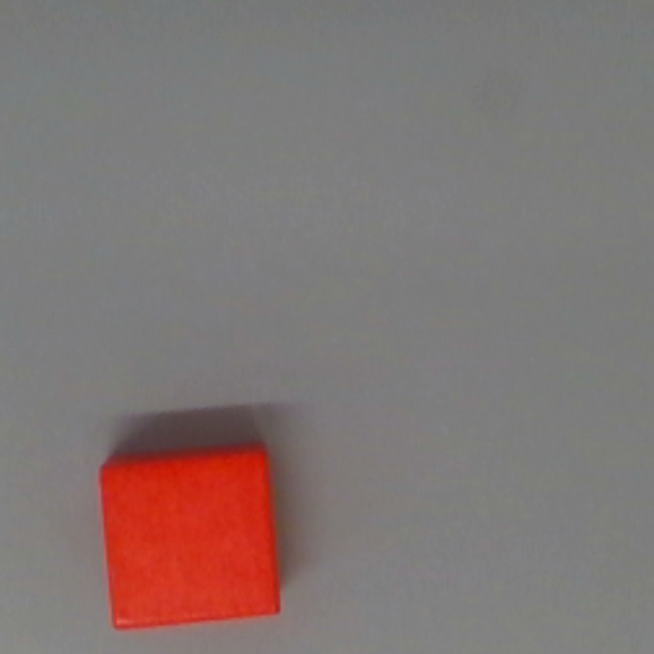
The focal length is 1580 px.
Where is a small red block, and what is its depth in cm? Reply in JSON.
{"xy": [190, 535], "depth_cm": 41.7}
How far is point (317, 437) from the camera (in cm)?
43.9
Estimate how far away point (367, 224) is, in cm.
43.6
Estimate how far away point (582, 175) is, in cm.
43.8
